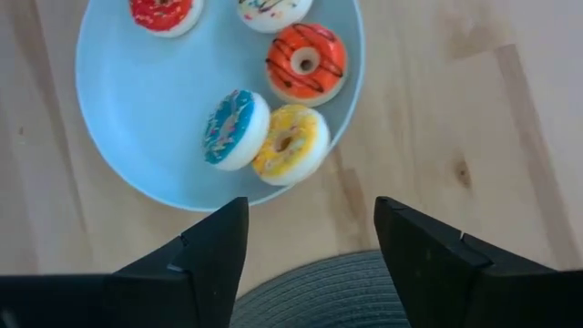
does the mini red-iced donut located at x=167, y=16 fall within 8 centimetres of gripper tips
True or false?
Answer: false
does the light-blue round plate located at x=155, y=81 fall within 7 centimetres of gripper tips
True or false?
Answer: false
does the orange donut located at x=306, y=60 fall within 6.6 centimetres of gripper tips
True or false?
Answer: false
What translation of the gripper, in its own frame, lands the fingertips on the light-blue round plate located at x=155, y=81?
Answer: left by 10.4 centimetres / up by 3.7 centimetres / forward by 11.4 centimetres
